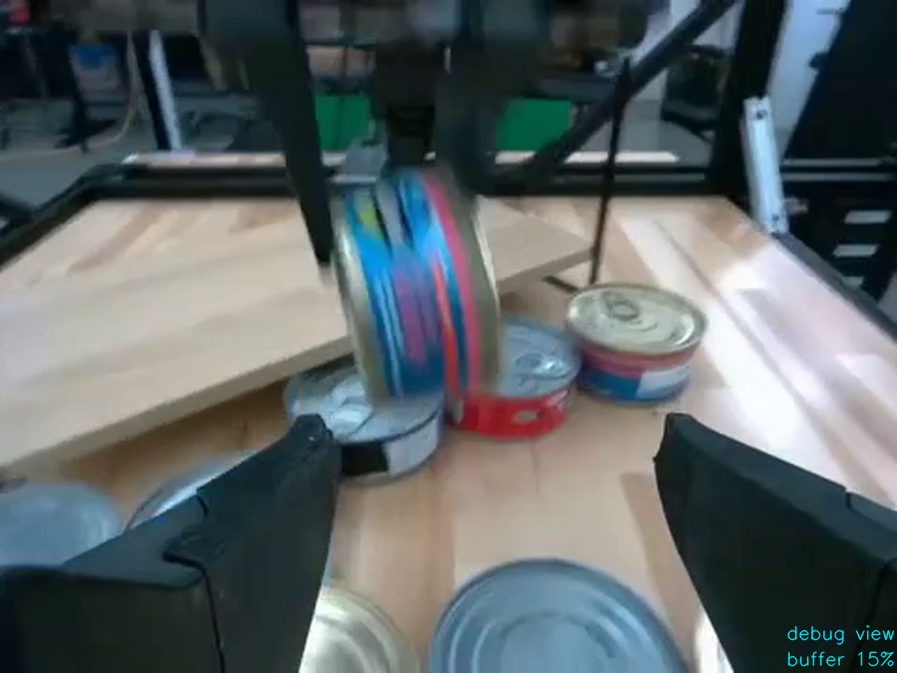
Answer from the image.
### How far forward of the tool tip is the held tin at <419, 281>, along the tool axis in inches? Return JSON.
{"answer_in": 3.2}

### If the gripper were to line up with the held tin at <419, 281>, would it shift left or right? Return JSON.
{"answer": "left"}

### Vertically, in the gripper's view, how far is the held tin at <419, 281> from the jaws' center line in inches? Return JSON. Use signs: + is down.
{"down_in": -0.4}

